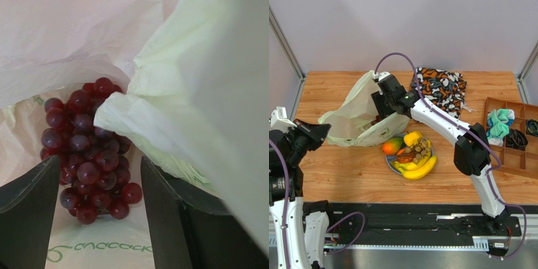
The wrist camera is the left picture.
How much space is there between your fingertips and the purple grapes at x=86, y=151 in m? Roughly is fine.
Answer: 0.07 m in a straight line.
